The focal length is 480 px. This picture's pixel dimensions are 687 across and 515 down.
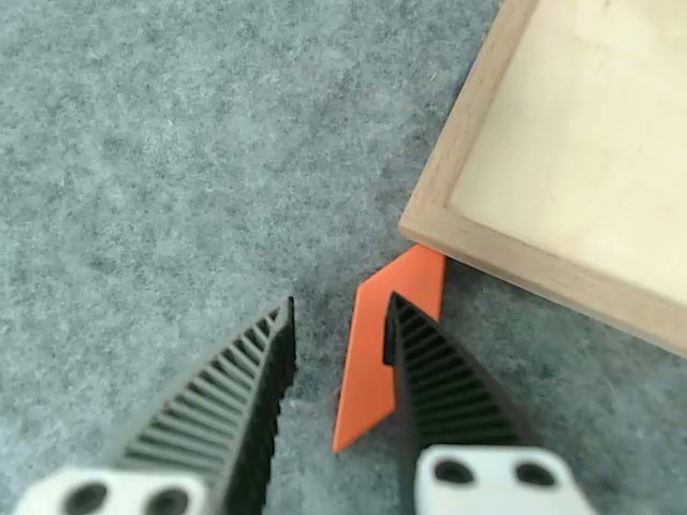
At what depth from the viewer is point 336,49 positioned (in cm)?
17.4

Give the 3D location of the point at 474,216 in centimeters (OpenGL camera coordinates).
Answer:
(4.1, 1.3, -15.2)

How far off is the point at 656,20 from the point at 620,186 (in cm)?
5.7

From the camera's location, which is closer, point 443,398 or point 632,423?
point 443,398

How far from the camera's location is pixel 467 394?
9.3 cm

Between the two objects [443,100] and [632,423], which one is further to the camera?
[443,100]

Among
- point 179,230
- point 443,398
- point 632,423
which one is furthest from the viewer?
point 179,230

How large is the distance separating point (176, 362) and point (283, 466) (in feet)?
0.156

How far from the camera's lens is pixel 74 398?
0.519 feet

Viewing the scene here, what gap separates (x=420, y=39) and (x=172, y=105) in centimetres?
9.1

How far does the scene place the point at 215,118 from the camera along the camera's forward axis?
171mm

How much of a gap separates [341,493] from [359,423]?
25 mm

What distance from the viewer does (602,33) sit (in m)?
0.163

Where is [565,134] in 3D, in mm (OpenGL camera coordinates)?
(70, 39, -154)

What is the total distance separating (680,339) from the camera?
13.4 centimetres

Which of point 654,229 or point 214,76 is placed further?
point 214,76

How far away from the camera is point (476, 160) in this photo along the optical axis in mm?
155

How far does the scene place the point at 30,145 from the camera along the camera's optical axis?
176 mm

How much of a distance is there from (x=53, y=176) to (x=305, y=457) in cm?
13.1

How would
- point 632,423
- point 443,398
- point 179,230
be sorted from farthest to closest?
point 179,230
point 632,423
point 443,398

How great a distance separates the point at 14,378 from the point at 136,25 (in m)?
0.132

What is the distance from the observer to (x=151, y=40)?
0.590ft

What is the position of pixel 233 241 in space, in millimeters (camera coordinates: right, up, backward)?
(-37, 5, -163)
